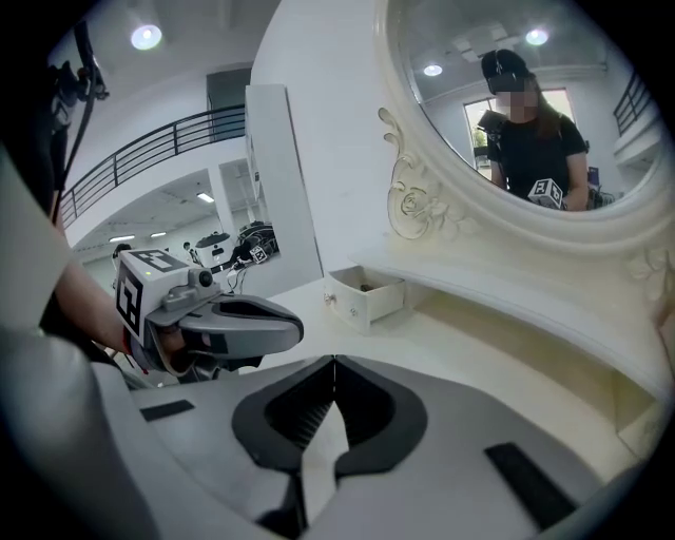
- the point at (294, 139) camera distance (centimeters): 77.1
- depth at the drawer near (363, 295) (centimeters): 23.4
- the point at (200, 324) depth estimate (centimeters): 10.4
